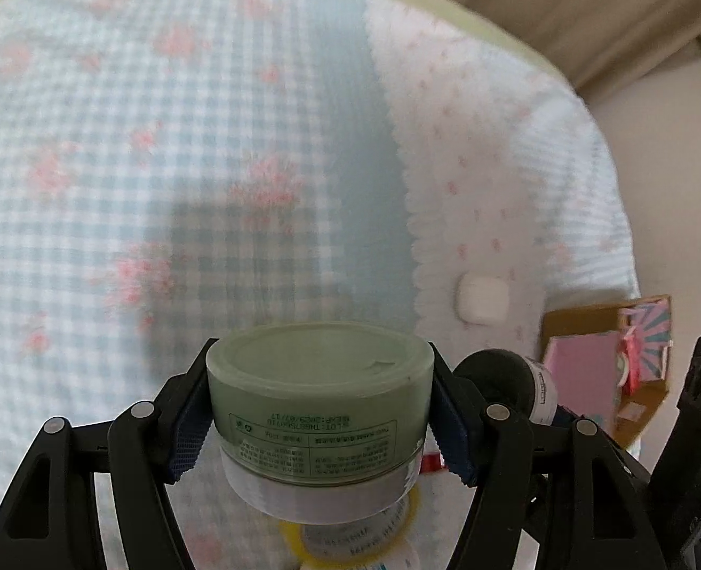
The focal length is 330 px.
depth to the silver lid at <353, 538>: 20.7 centimeters
camera proximity the spot at pixel <245, 91> vs the spot at pixel <133, 436>: the spot at pixel <133, 436>
the silver lid at <353, 538> ↔ the spot at pixel <109, 334> distance: 23.8 centimeters
greater camera distance (the spot at pixel <584, 214>, the spot at pixel <341, 299>): the spot at pixel <584, 214>
the spot at pixel <92, 325> range from camera: 16.1 centimeters
camera depth of the spot at pixel <109, 334>: 16.5 centimeters
d(the spot at pixel <92, 325>, the spot at pixel <245, 91>): 21.0 centimeters
lens-to-spot at pixel <451, 413> distance: 8.3 centimeters
